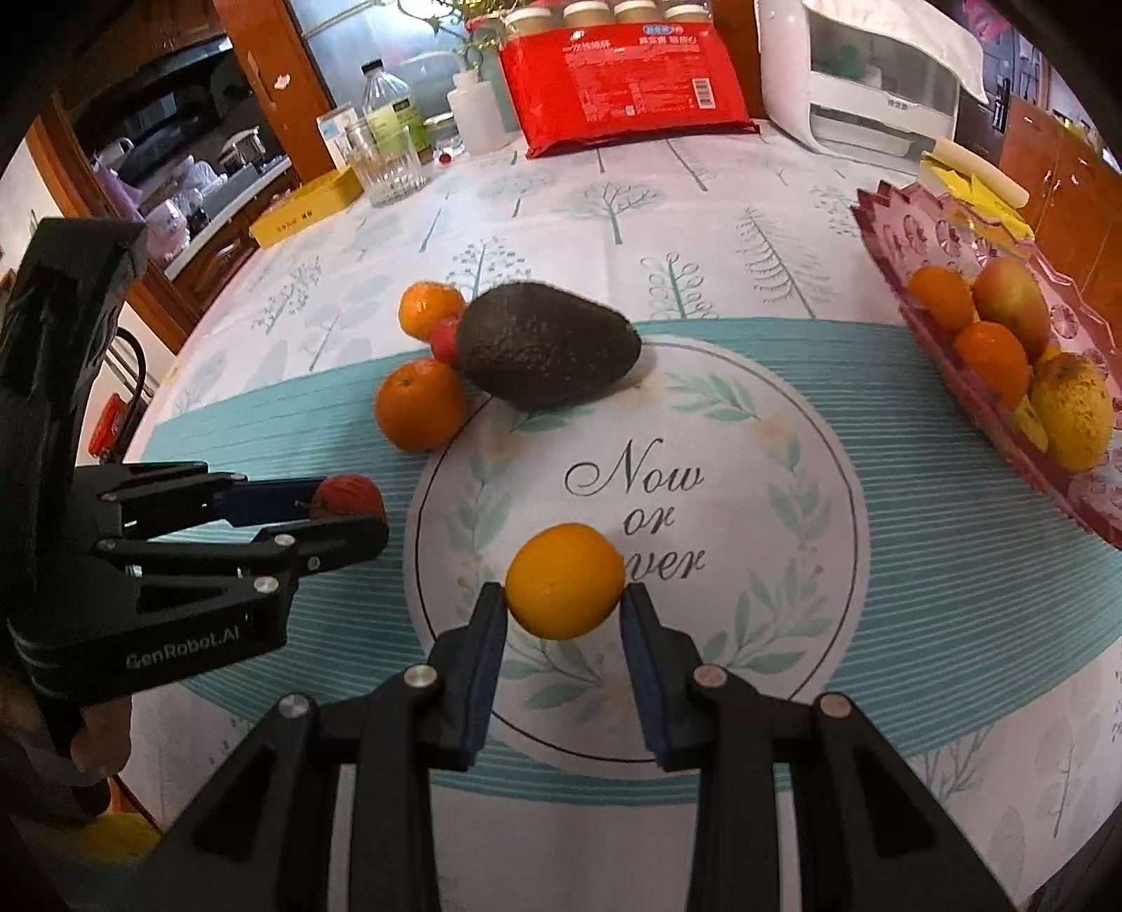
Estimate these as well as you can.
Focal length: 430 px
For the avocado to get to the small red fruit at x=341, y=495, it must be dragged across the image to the left.
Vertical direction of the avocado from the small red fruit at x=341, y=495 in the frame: up
